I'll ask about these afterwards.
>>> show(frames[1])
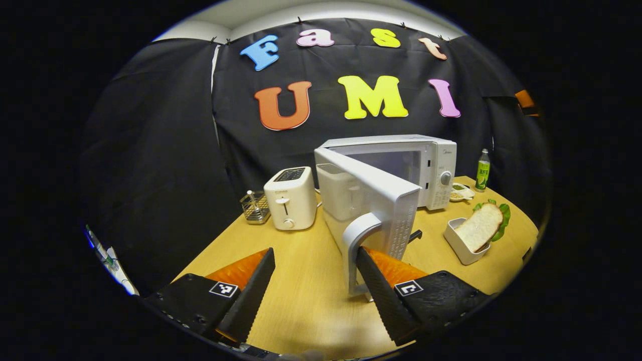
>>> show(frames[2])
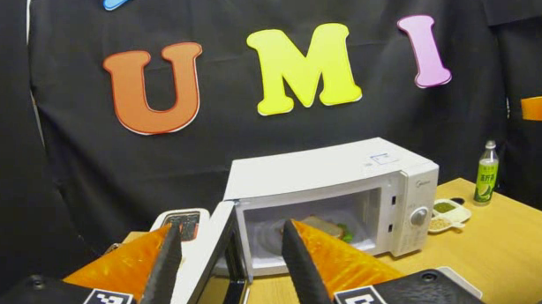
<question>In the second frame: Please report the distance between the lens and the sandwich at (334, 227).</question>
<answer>Maybe 58.0 centimeters.</answer>
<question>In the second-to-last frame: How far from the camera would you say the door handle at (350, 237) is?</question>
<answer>About 13.3 centimeters from the camera.</answer>
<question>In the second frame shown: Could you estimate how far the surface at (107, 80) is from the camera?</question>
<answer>That's 70.4 centimeters.</answer>
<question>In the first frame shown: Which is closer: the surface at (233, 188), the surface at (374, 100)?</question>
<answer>the surface at (374, 100)</answer>
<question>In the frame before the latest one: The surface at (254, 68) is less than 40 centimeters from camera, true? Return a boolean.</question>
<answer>false</answer>
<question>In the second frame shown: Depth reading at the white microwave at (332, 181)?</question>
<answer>Estimated at 47.2 centimeters.</answer>
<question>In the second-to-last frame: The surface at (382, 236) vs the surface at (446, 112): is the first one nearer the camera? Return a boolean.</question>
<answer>true</answer>
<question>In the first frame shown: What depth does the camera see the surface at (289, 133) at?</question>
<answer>Roughly 74.4 centimeters from the viewpoint.</answer>
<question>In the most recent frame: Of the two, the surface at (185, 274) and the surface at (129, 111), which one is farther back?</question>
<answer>That's the surface at (129, 111).</answer>
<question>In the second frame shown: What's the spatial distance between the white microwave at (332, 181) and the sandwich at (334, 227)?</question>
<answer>My estimate is 17.3 centimeters.</answer>
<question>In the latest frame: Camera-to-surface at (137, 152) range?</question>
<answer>I'd estimate 75.8 centimeters.</answer>
